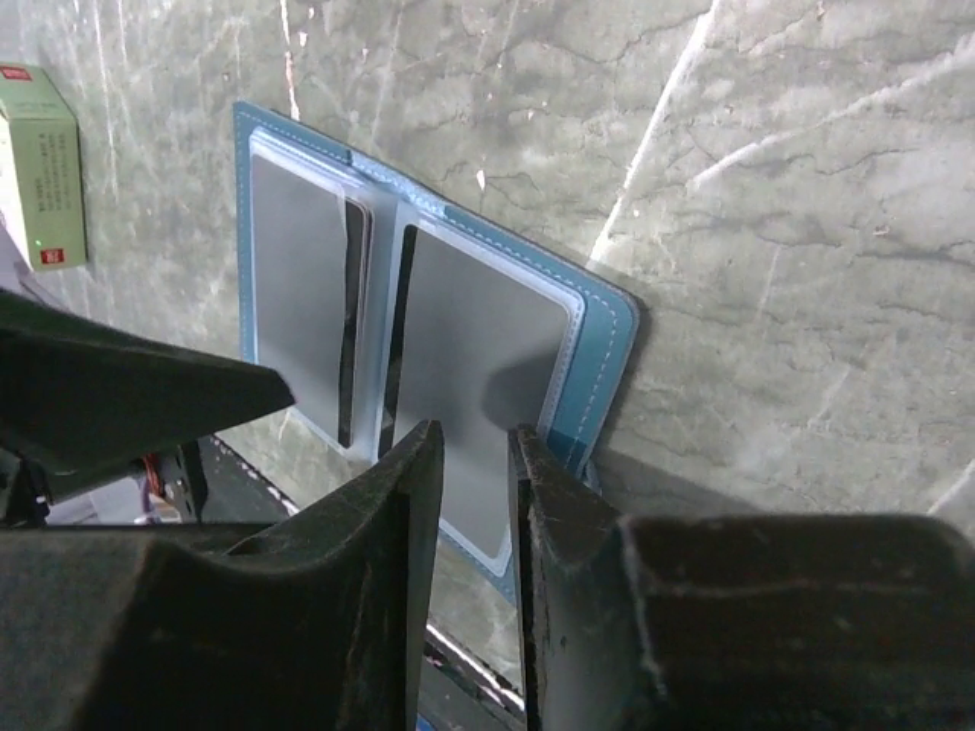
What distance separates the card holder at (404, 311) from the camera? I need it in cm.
17
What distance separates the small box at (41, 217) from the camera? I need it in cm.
37
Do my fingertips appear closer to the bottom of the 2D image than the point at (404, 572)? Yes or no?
No
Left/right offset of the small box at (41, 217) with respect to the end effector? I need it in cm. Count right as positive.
-28
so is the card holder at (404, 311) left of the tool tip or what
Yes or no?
Yes
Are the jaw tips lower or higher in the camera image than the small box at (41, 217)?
Lower
